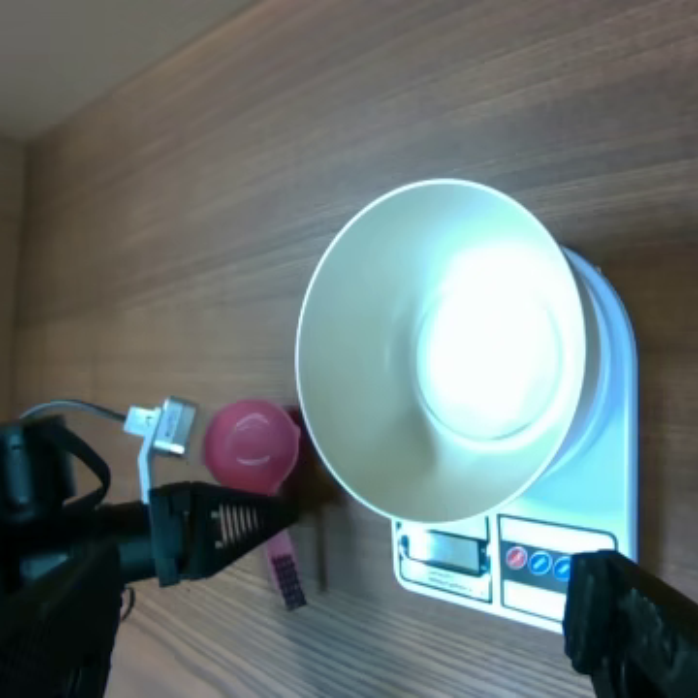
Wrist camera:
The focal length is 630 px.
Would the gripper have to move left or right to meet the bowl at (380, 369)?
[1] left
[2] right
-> 2
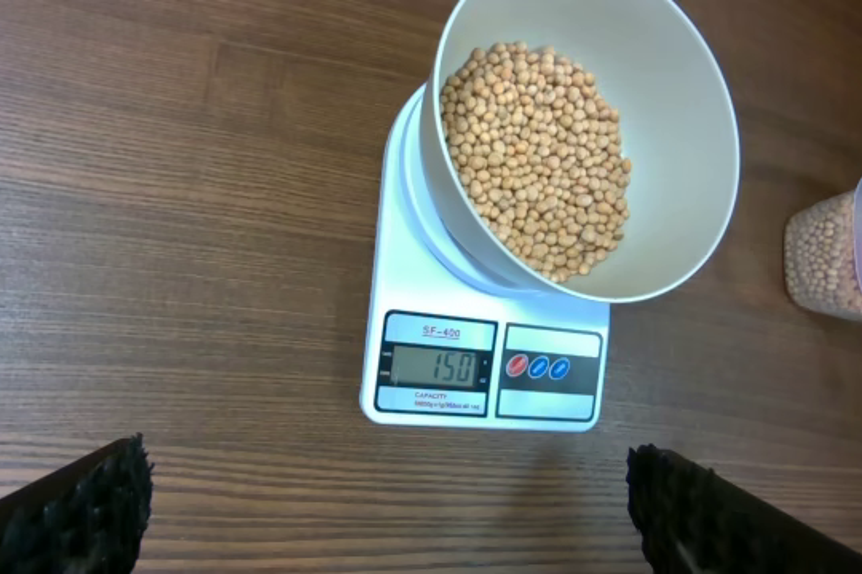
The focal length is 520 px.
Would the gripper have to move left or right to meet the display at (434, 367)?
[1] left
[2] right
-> 2
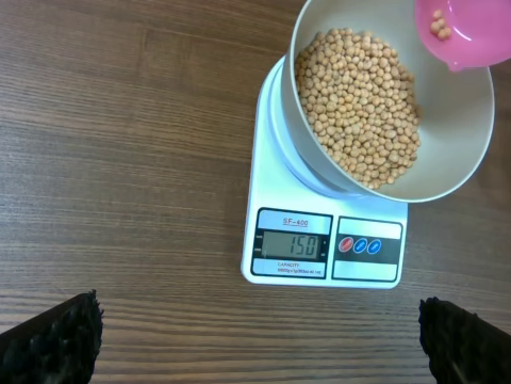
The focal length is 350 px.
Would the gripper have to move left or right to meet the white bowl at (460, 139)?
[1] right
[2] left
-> 1
